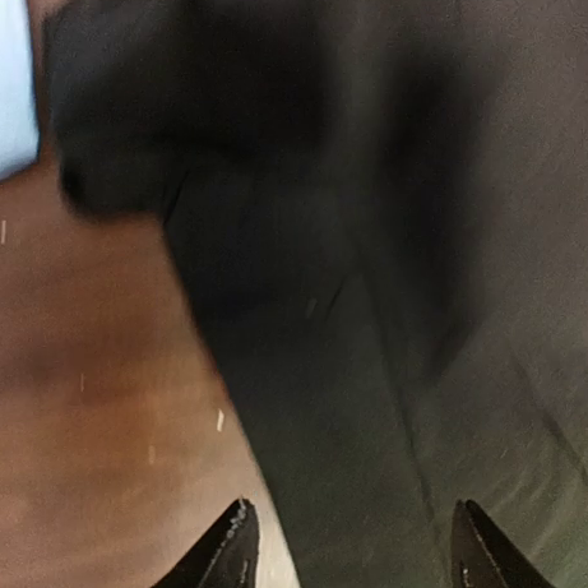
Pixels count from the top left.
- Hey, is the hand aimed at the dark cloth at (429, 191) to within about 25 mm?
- no
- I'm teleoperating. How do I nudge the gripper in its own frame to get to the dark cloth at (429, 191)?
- right by 43 mm, up by 44 mm and forward by 185 mm
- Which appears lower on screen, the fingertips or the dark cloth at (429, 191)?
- the fingertips
